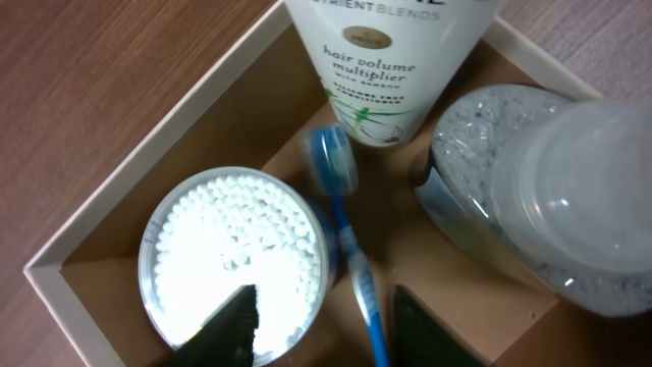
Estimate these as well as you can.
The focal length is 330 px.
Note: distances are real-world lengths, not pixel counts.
The point at (300,300) and the point at (172,30) sit about 229 millimetres from each other.
The point at (300,300) and the point at (482,173) differ in depth, and the closer of them is the point at (482,173).
Out of the point at (579,15) and the point at (172,30), closest to the camera is the point at (579,15).
The picture puts the point at (183,38) at a depth of 247 millimetres.
